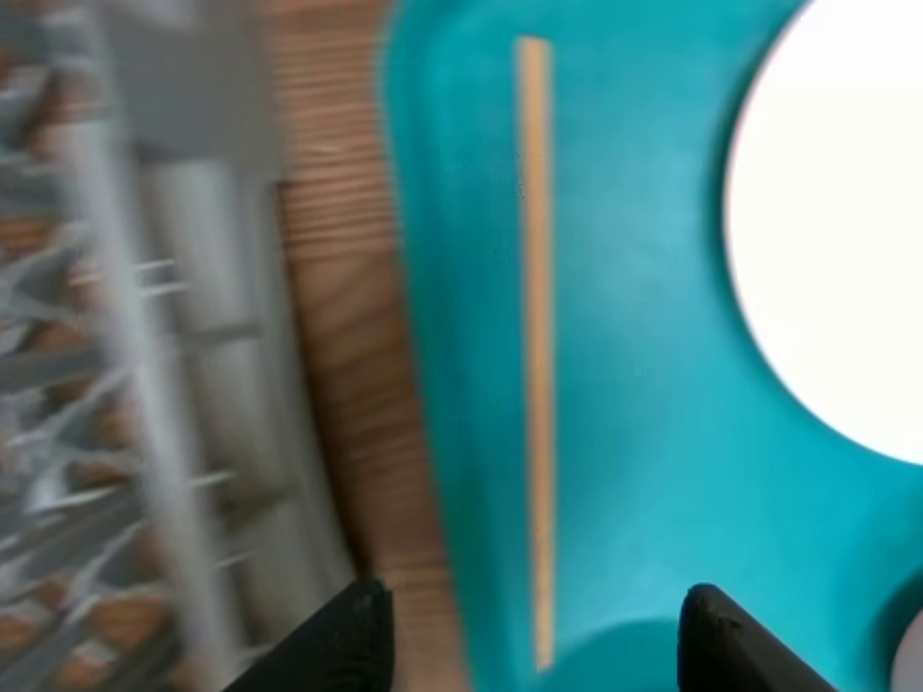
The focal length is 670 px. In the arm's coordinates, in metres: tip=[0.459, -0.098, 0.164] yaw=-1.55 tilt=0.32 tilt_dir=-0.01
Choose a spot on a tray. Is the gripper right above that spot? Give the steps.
Tray: at (717, 492)
Spot straight below the gripper: (530, 399)
Error right in the picture ≈ 0.075 m
Error up in the picture ≈ -0.037 m
Picture right, in the arm's axes = (cos(yaw), sin(yaw)) = (cos(-1.55), sin(-1.55)) = (0.021, -1.000)
Picture up, in the arm's axes = (-sin(yaw), cos(yaw)) = (1.000, 0.021)
Move = error right × picture right + error up × picture up = 0.075 × (0.021, -1.000) + (-0.037) × (1.000, 0.021) = (-0.035, -0.076) m
New position = tip + move = (0.459, -0.098) + (-0.035, -0.076) = (0.424, -0.174) m
Length of the move = √((-0.035)² + (-0.076)²) = 0.084 m
Lined up (within 0.02 m)? 0.084 ≥ 0.02, so no
